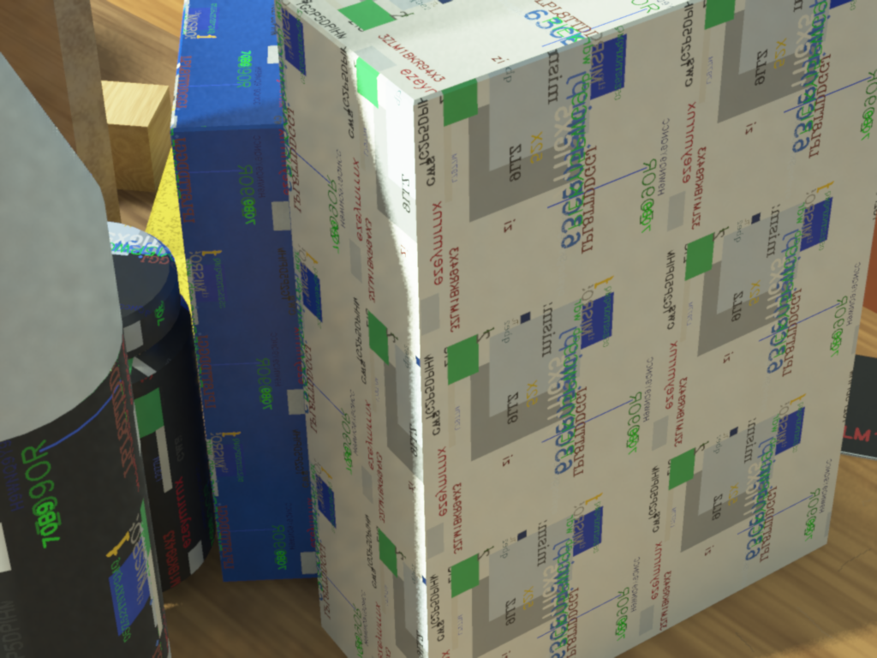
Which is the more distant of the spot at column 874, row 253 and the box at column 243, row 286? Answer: spot at column 874, row 253
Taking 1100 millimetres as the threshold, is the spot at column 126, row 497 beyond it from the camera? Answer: No
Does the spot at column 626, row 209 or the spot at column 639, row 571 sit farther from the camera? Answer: spot at column 639, row 571
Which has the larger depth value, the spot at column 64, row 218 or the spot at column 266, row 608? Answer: spot at column 266, row 608
